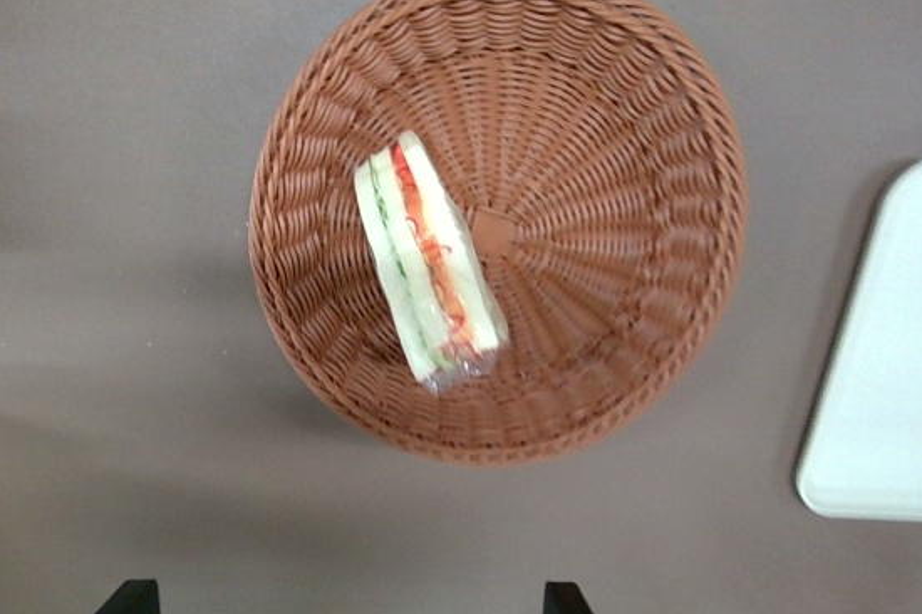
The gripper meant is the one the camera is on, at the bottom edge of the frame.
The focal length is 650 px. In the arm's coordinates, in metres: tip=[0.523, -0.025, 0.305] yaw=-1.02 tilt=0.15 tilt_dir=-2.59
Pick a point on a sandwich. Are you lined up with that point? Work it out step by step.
Sandwich: pixel (426, 280)
Where the gripper would land: (383, 323)
Gap right in the picture ≈ 0.026 m
Gap up in the picture ≈ 0.044 m
Picture right, in the arm's axes = (cos(yaw), sin(yaw)) = (cos(-1.02), sin(-1.02)) = (0.523, -0.852)
Picture up, in the arm's axes = (-sin(yaw), cos(yaw)) = (0.852, 0.523)
Move = gap right × picture right + gap up × picture up = 0.026 × (0.523, -0.852) + 0.044 × (0.852, 0.523) = (0.051, 0.001) m
New position = tip + move = (0.523, -0.025) + (0.051, 0.001) = (0.574, -0.024) m
Distance to move = √(0.051² + 0.001²) = 0.051 m
Lined up (within 0.02 m)? 0.051 ≥ 0.02, so no
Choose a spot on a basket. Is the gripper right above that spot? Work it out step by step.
Basket: pixel (619, 223)
Where the gripper would land: (383, 323)
Gap right in the picture ≈ 0.154 m
Gap up in the picture ≈ 0.066 m
Picture right, in the arm's axes = (cos(yaw), sin(yaw)) = (cos(-1.02), sin(-1.02)) = (0.523, -0.852)
Picture up, in the arm's axes = (-sin(yaw), cos(yaw)) = (0.852, 0.523)
Move = gap right × picture right + gap up × picture up = 0.154 × (0.523, -0.852) + 0.066 × (0.852, 0.523) = (0.137, -0.097) m
New position = tip + move = (0.523, -0.025) + (0.137, -0.097) = (0.660, -0.122) m
Distance to move = √(0.137² + (-0.097)²) = 0.168 m
Lined up (within 0.02 m)? 0.168 ≥ 0.02, so no
